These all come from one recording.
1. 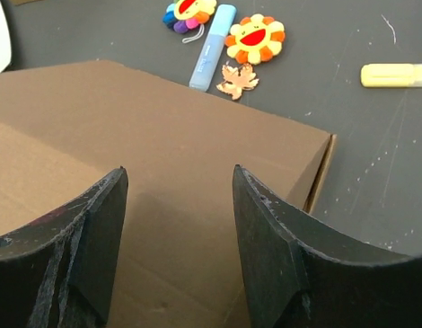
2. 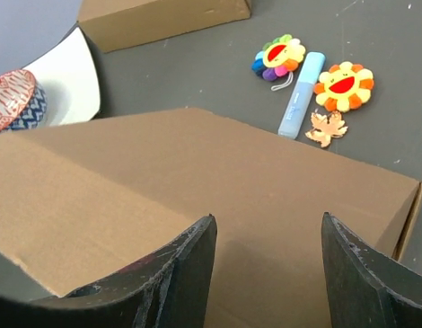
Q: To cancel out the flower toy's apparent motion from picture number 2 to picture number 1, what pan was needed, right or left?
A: left
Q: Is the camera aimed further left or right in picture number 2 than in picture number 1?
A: left
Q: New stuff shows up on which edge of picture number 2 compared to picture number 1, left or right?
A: left
